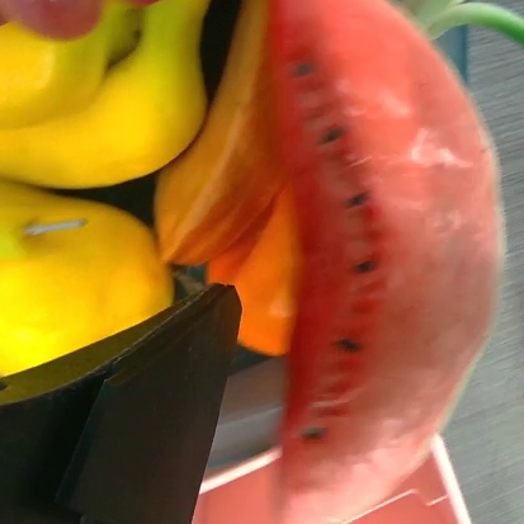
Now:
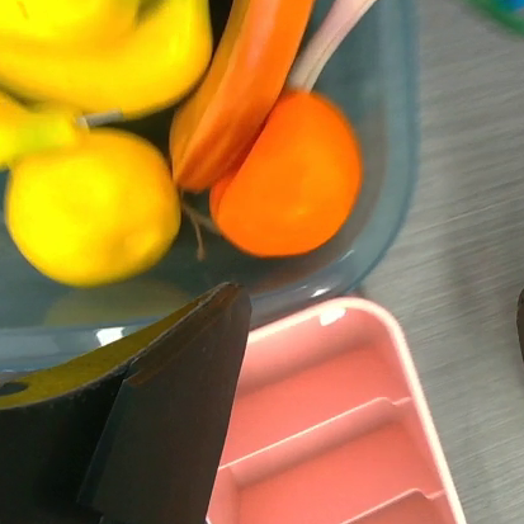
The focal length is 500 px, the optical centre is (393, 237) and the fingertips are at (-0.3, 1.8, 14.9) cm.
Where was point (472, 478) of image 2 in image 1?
[495, 520]
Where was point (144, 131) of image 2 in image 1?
[119, 201]
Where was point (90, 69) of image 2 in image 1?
[45, 143]
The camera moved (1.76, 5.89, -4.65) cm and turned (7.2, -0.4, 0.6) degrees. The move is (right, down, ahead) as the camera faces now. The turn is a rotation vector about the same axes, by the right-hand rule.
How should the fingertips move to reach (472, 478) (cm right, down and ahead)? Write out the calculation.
Same point in image 1: (495, 520)
Lens distortion: small
With the camera's turn undone = (495, 520) rotated by (-7.2, 0.4, -0.6) degrees = (511, 609)
Shift in y = 609 − 478 = 131 px
Pixels from centre = 609 − 237 = 372 px
Depth = (focal length × move down − pixels from centre × move ahead) / shift = (500 × 5.89 − 372 × (-4.65)) / 131 = (2945 − (-1729.8)) / 131 = 4674.8 / 131 = 35.7 cm
Right of the camera ≈ 5.7 cm
Down from the camera ≈ 17.4 cm
From the fingertips = (right, down, depth) − fingertips = (5.7, 17.4, 35.7) − (-0.3, 1.8, 14.9) = (6.0, 15.6, 20.8) cm
Would closing now pinch that exact spot? no
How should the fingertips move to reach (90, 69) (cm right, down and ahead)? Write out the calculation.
Same point in image 1: (45, 143)
Lens distortion: small
With the camera's turn undone = (45, 143) rotated by (-7.2, 0.4, -0.6) degrees = (55, 211)
Shift in y = 211 − 69 = 142 px
Pixels from centre = 211 − 237 = -26 px
Depth = (focal length × move down − pixels from centre × move ahead) / shift = (500 × 5.89 − (-26) × (-4.65)) / 142 = (2945 − 120.9) / 142 = 2824.1 / 142 = 19.9 cm
Right of the camera ≈ -12.2 cm
Down from the camera ≈ -6.8 cm
From the fingertips = (right, down, depth) − fingertips = (-12.2, -6.8, 19.9) − (-0.3, 1.8, 14.9) = (-11.9, -8.6, 5.0) cm
Would closing now pinch that exact spot? no
